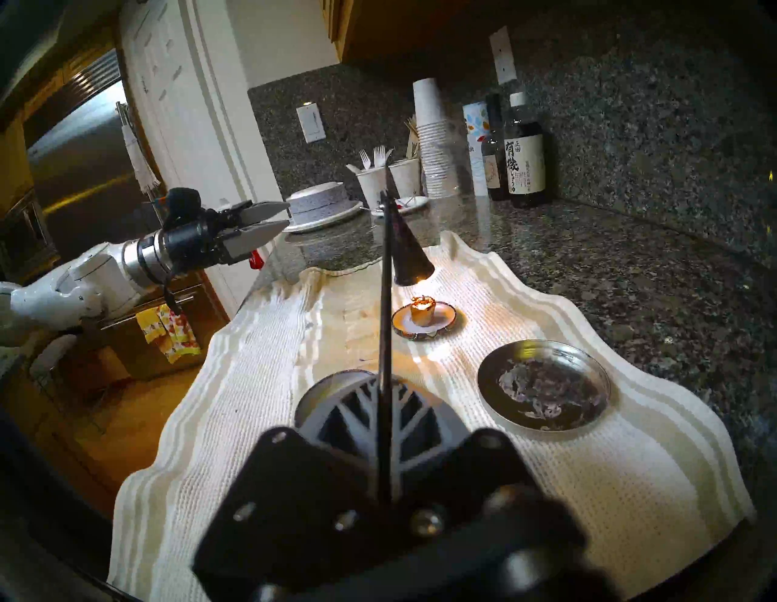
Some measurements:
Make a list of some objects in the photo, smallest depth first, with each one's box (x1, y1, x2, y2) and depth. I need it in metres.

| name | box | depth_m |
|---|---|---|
| striped cloth towel | [109, 232, 754, 601] | 0.114 |
| round metal tray | [477, 340, 611, 433] | 0.186 |
| round metal tray | [294, 369, 374, 428] | 0.194 |
| small lit candle | [410, 296, 436, 326] | 0.263 |
| small white plate | [392, 301, 457, 340] | 0.268 |
| dark glass bottle | [504, 92, 546, 207] | 0.494 |
| dark glass bottle | [481, 94, 508, 201] | 0.584 |
| blue patterned white canister | [463, 102, 488, 196] | 0.619 |
| white paper cup | [413, 78, 445, 127] | 0.688 |
| small white plate | [371, 196, 429, 217] | 0.745 |
| white paper cup | [389, 157, 421, 198] | 0.839 |
| white paper cup | [356, 167, 388, 210] | 0.846 |
| white plastic fork | [373, 145, 386, 167] | 0.943 |
| yellow red kitchen towel | [136, 304, 201, 364] | 1.793 |

